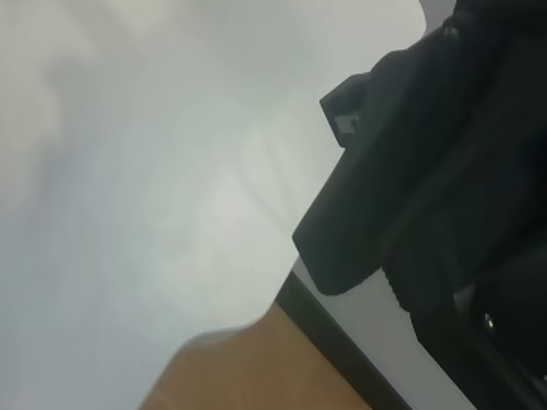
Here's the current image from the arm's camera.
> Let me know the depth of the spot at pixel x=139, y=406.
301 mm
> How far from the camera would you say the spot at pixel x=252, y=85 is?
451 mm
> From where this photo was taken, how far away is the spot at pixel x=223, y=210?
388 mm
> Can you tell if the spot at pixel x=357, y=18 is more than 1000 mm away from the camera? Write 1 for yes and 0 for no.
0
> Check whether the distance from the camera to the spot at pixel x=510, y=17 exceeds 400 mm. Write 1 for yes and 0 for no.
0
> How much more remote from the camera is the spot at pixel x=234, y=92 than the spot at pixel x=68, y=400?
153 mm
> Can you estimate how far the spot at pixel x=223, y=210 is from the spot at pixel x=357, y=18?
227 mm
